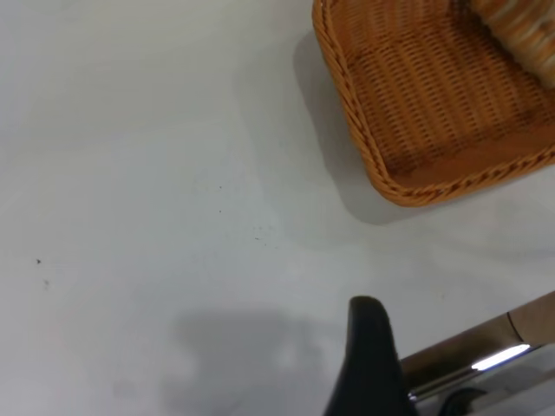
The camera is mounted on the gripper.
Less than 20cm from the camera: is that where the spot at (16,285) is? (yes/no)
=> no
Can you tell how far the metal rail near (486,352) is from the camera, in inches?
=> approx. 43.6in
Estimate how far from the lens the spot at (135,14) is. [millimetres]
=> approx. 517mm
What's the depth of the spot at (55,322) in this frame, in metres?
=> approx. 0.461m
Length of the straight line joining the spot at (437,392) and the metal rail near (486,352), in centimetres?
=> approx. 16.6cm
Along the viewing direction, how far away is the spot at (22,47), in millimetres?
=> approx. 505mm
